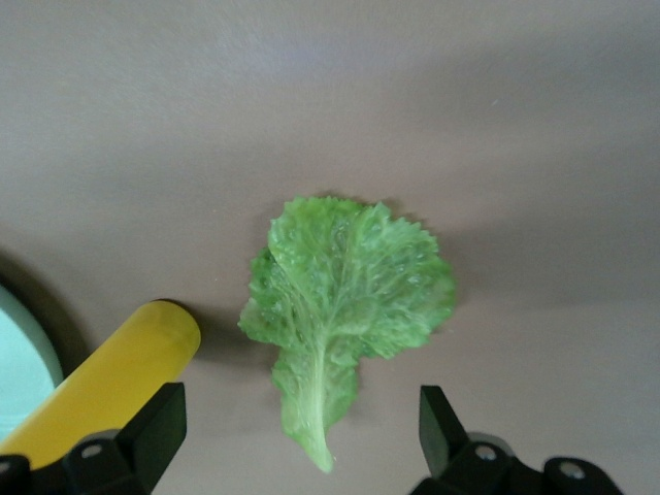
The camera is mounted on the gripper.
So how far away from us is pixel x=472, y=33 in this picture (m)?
The distance from the camera to pixel x=472, y=33 is 0.174m.
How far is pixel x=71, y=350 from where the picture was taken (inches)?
From the viewpoint of this photo, pixel x=71, y=350 is 11.6in away.
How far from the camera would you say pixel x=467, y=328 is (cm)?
The depth of pixel x=467, y=328 is 24.0cm.
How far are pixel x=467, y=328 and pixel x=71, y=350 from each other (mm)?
distance from pixel x=467, y=328 to pixel x=71, y=350 is roughly 282mm
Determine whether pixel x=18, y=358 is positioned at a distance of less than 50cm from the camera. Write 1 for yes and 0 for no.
1
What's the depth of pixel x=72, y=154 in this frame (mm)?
The z-distance from the camera to pixel x=72, y=154 is 226mm.
